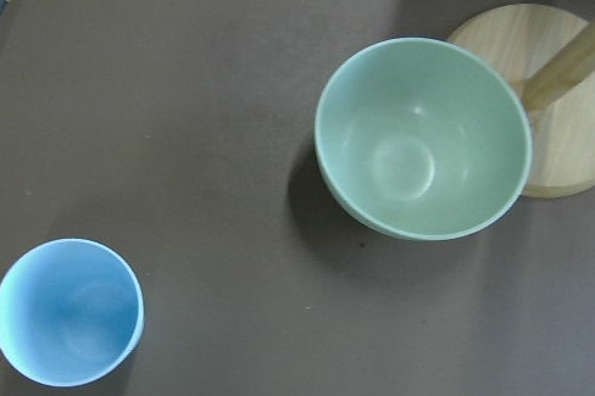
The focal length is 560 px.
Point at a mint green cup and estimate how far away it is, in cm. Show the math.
Pixel: (424, 141)
Endpoints: (423, 39), (423, 239)
Apparent size = 239 − 39 = 200 px
Real size ≈ 13.0 cm
Distance from the camera = focal length × real size ÷ apparent size = 560 × 13.0 ÷ 200 = 36.4 cm
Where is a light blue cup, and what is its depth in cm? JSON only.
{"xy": [67, 306], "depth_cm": 37.3}
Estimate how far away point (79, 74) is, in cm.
41.5
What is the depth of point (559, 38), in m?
0.418
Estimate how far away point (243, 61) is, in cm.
42.1
